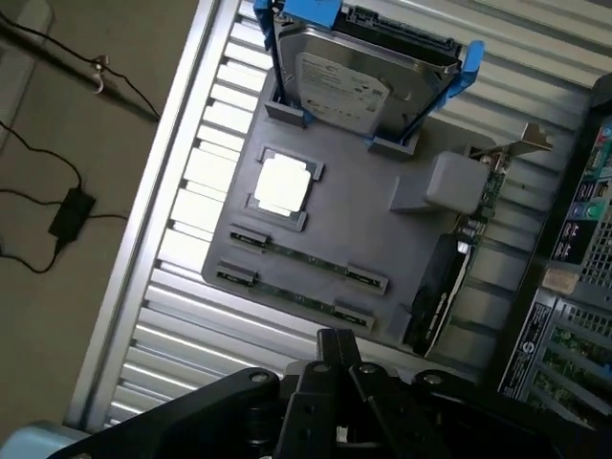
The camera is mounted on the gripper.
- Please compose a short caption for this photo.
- A robotic gripper is positioned near computer components arranged on a grey holder.
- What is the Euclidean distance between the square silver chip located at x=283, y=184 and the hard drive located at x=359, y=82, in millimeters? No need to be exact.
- The square silver chip located at x=283, y=184 and the hard drive located at x=359, y=82 are 121 millimeters apart.
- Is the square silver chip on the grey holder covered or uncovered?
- Uncovered
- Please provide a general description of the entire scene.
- Several computer components, including a hard drive, a processor and two memory modules, are arranged on a grey holder that rests on a ribbed metallic surface. Part of an electronic chassis is visible at the right, and black cables lie on the floor at the left. A black gripper extends into view from the bottom of the photo.
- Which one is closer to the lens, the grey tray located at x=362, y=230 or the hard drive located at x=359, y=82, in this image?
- Weighing the grey tray located at x=362, y=230 against the hard drive located at x=359, y=82 for camera distance, the nearer is the hard drive.
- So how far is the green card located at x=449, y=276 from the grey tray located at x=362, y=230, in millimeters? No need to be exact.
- The distance of the green card located at x=449, y=276 from the grey tray located at x=362, y=230 is about 95 millimeters.
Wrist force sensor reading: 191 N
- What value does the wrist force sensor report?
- The wrist force sensor reports 191 N.
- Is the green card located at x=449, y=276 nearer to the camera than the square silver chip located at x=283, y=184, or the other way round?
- Of the square silver chip located at x=283, y=184 and the green card located at x=449, y=276, the lower depth value goes to the green card.
